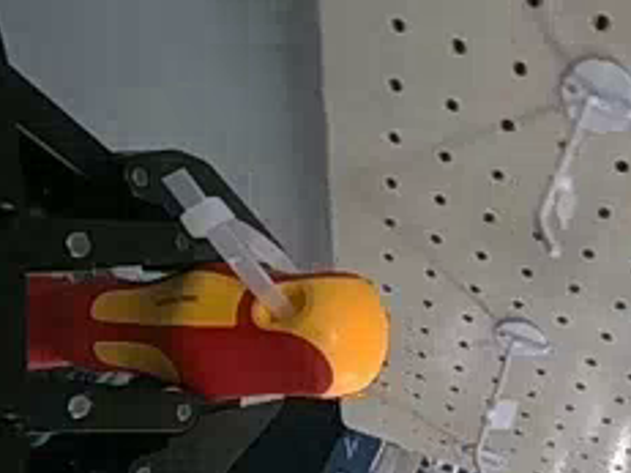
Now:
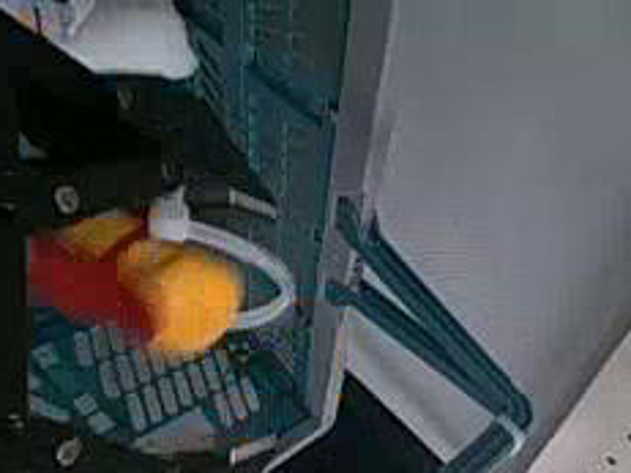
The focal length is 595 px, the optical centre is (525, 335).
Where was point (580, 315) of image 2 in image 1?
[307, 169]
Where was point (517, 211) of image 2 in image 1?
[201, 89]
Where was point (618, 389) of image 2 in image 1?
[353, 216]
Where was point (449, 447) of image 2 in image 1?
hidden
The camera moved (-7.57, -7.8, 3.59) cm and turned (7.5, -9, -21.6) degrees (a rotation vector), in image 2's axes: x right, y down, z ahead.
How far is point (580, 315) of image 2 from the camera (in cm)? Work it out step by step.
Match in image 1: (307, 169)
Lens distortion: small
Without the rotation = (307, 169) rotated by (-7.5, 9, 21.6) degrees = (468, 207)
Parallax in x = 468 - 580 = -112 px
Pixels from centre = 468 - 525 = -57 px
Depth = (focal length · move right - pixels from centre · move ahead) / parallax = (595 · (-7.57) - (-57) · 3.59) / (-112) = (-4504.15 - (-204.63)) / (-112) = -4299.52 / (-112) = 38.4 cm
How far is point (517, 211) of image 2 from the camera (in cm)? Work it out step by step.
Match in image 1: (201, 89)
Lens distortion: small
Without the rotation = (201, 89) rotated by (-7.5, 9, 21.6) degrees = (410, 112)
Parallax in x = 410 - 517 = -107 px
Pixels from centre = 410 - 525 = -115 px
Depth = (focal length · move right - pixels from centre · move ahead) / parallax = (595 · (-7.57) - (-115) · 3.59) / (-107) = (-4504.15 - (-412.85)) / (-107) = -4091.3 / (-107) = 38.2 cm
